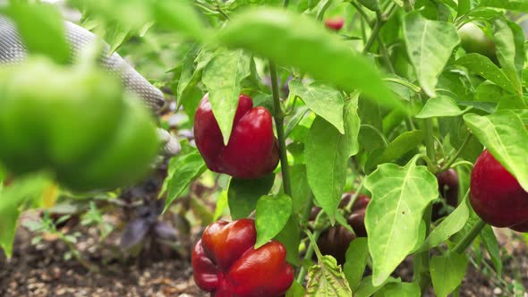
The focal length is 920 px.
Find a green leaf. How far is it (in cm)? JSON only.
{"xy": [305, 50], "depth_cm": 44.6}
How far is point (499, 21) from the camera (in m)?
0.83
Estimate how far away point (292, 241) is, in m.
0.92
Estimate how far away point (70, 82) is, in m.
0.46
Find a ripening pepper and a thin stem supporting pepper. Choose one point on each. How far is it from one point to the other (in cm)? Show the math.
Ripening pepper: pixel (241, 143), depth ≈ 85.3 cm
Thin stem supporting pepper: pixel (280, 132), depth ≈ 88.3 cm
Gap across the image ≈ 3.9 cm
Depth gap = 88.3 − 85.3 = 3.0 cm
Total distance = √(gap across the image² + depth gap²) = √(3.9² + 3.0²) = 4.9 cm
